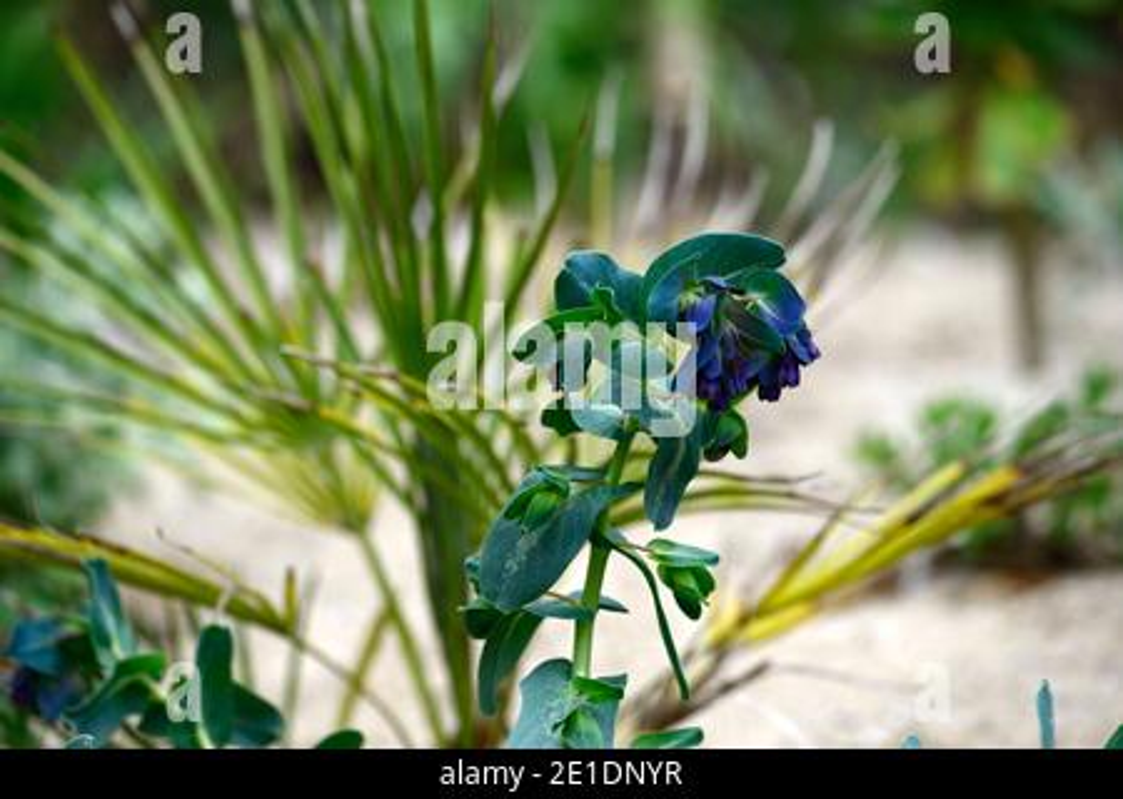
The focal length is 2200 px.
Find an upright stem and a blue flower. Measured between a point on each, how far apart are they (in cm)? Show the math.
Upright stem: at (597, 568), depth: about 67.6 cm
Blue flower: at (747, 338), depth: about 64.5 cm
Offset across the image: about 8.2 cm
Depth offset = 67.6 - 64.5 = 3.1 cm
Distance = sqrt(offset across the image^2 + depth offset^2) = sqrt(8.2^2 + 3.1^2) = 8.8 cm
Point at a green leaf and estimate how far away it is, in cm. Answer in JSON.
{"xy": [657, 607], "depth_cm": 65.9}
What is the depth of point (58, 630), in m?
0.813
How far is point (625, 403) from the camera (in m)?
0.654
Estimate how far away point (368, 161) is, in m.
0.891
